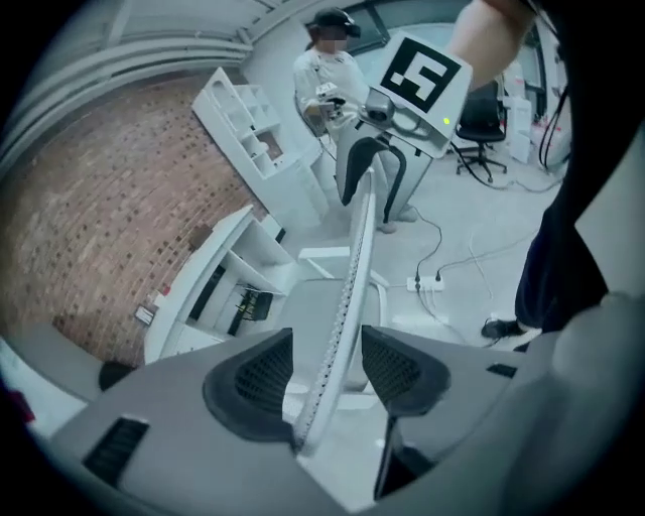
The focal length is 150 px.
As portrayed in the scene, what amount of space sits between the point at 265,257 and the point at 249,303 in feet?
1.614

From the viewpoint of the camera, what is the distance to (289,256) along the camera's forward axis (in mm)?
1314

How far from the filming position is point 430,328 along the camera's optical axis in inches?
26.42

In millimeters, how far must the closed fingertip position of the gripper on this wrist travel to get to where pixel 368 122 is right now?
203

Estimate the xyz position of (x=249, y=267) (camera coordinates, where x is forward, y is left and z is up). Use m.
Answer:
(0.984, 0.516, -0.081)

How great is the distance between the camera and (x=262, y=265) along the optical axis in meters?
1.561

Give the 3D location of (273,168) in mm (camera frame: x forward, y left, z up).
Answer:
(1560, 582, 1002)

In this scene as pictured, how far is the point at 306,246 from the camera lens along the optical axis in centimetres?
159.9

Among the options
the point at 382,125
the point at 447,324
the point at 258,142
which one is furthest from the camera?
the point at 258,142

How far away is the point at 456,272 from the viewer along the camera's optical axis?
0.768 metres

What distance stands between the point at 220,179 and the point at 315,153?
1.185 m

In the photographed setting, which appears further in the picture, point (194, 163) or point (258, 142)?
point (258, 142)

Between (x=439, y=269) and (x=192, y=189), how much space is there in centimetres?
203.4

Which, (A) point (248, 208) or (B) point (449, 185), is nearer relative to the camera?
(A) point (248, 208)

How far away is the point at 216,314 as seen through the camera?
1086 mm

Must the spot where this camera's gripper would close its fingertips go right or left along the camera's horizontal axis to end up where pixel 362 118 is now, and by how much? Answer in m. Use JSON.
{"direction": "right", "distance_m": 0.033}

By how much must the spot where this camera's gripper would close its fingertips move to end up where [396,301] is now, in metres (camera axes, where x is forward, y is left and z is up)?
(0.741, -0.429, -0.226)

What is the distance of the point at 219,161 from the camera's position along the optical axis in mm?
1239

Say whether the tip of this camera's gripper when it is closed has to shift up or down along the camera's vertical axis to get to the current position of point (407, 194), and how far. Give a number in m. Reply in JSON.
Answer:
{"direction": "up", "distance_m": 0.123}

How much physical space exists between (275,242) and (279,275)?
12.89 inches

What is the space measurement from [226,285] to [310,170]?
1.472 meters

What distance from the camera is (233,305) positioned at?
128.1cm

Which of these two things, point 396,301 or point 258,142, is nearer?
point 396,301

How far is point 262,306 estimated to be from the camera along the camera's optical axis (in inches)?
50.61

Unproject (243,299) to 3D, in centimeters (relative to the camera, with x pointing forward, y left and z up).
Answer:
(138.6, 80.9, -44.1)

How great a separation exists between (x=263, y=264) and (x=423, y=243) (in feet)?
4.909

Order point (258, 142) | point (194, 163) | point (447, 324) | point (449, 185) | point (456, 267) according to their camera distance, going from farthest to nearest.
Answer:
point (258, 142), point (449, 185), point (194, 163), point (456, 267), point (447, 324)
